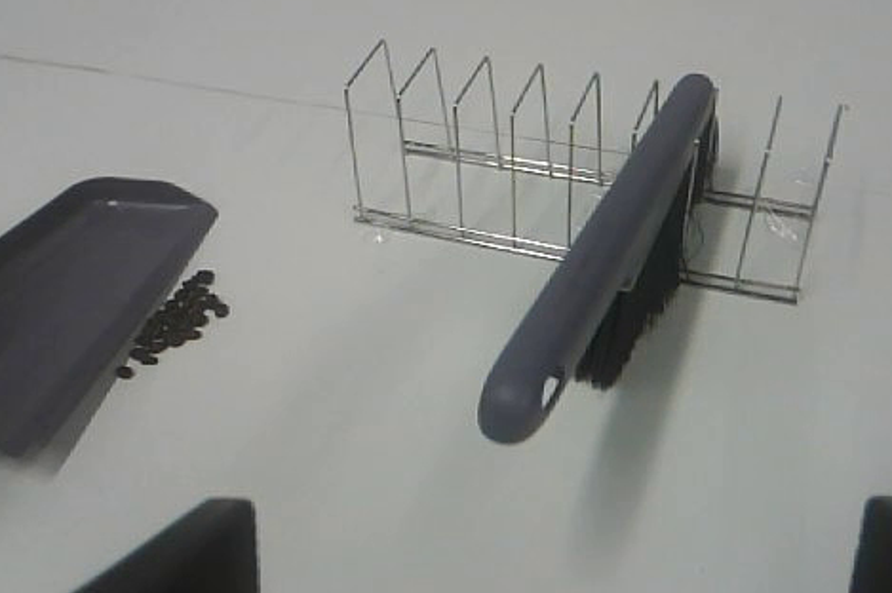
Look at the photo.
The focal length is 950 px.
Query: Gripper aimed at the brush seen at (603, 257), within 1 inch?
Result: Nope.
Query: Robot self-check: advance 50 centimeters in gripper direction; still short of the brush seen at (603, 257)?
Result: Nope.
